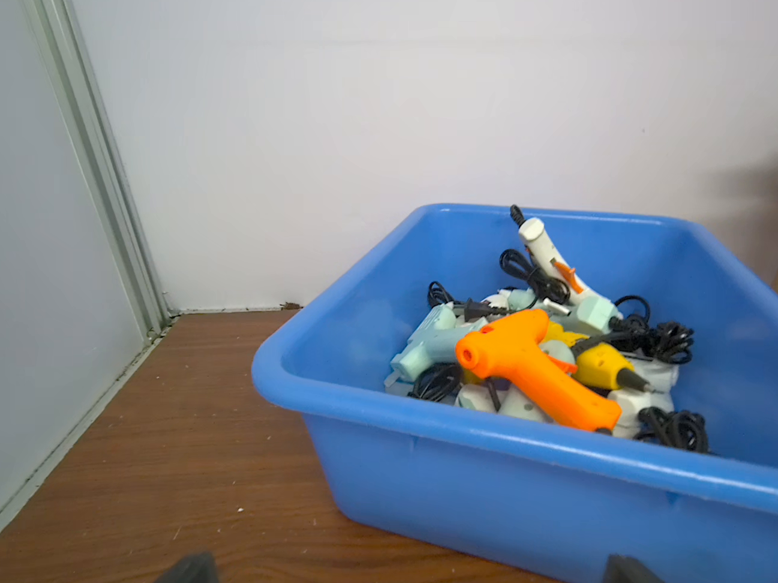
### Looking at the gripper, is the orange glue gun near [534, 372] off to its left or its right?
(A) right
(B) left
A

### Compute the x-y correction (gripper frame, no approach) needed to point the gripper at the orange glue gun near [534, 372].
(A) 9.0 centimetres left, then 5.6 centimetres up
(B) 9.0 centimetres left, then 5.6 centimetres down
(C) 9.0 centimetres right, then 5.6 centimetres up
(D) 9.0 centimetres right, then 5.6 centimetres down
D

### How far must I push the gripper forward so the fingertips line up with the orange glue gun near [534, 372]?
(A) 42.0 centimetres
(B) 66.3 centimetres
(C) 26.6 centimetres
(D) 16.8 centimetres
D

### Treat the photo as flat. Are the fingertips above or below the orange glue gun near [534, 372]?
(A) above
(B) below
B

